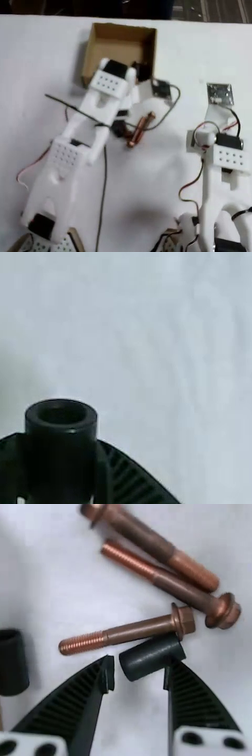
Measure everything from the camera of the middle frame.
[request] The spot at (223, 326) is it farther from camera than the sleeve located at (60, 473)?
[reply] yes
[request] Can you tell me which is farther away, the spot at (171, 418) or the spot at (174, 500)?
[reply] spot at (171, 418)
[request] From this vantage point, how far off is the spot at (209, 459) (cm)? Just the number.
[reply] 17.6
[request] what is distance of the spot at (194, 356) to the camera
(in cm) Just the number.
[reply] 17.4
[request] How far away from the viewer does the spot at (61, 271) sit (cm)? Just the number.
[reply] 16.7
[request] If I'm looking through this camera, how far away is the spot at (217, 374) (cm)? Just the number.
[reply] 17.5
